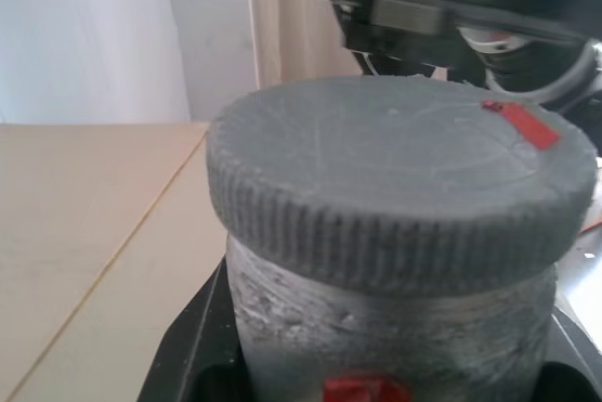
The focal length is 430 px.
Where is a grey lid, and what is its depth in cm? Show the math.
Position in the image: (373, 184)
Edges: (210, 181), (591, 190)
Span in the image = sqrt((591 - 210)**2 + (190 - 181)**2) = 381 px
Real span ~ 5.1 cm
Distance from the camera = focal length * real span / span in the image = 430 * 5.1 / 381 = 5.8 cm
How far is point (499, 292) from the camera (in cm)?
5.7
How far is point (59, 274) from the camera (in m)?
0.370
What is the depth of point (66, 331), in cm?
31.2
